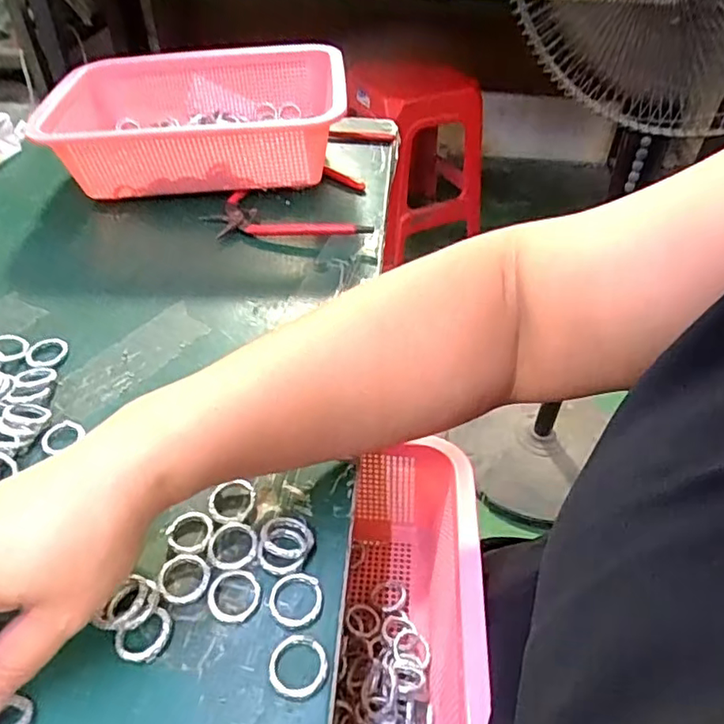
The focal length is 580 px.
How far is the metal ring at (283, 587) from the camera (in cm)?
27.1
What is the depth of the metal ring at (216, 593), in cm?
27.1
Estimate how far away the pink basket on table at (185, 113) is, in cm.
56.3
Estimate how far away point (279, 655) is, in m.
0.25
